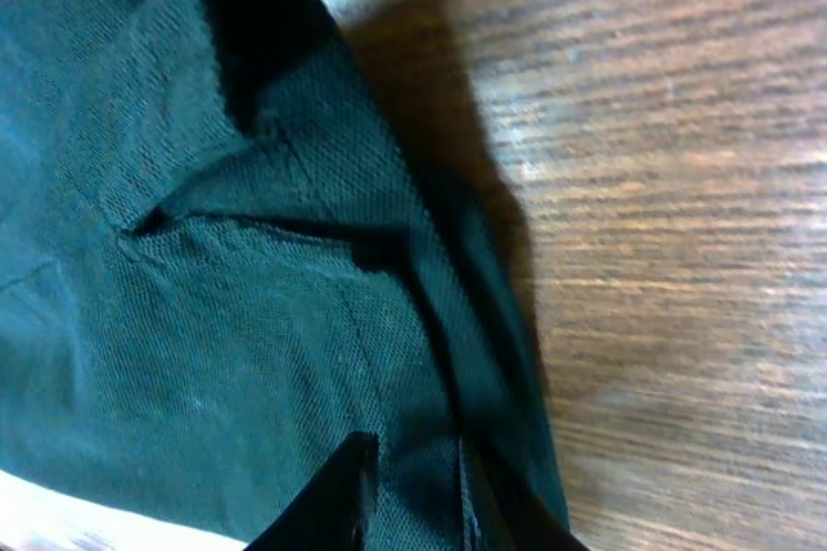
Input: Estimate the straight-line distance from the gripper tips to the grey-black fabric at x=224, y=299. Tell me briefly.
Output: 5.4 cm away.
